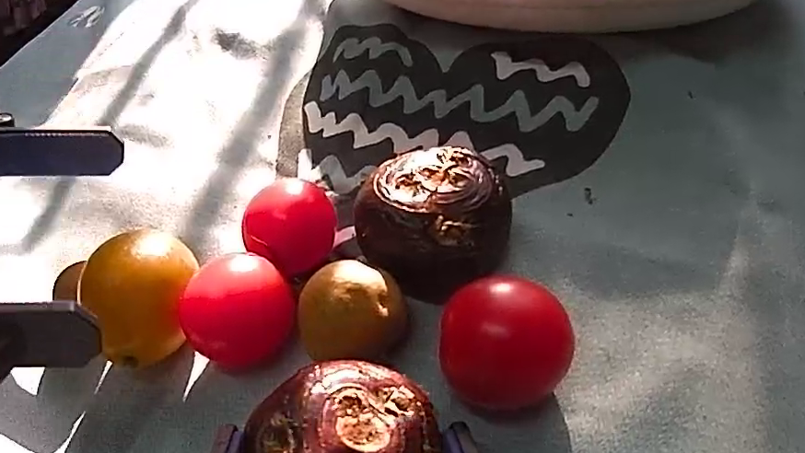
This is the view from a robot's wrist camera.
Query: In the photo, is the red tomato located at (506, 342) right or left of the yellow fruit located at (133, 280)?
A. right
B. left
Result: A. right
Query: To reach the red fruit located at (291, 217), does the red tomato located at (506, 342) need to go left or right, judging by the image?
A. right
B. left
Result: B. left
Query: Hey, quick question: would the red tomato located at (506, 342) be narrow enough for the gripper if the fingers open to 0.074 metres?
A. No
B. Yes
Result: B. Yes
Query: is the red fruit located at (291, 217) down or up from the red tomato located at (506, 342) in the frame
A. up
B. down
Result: A. up
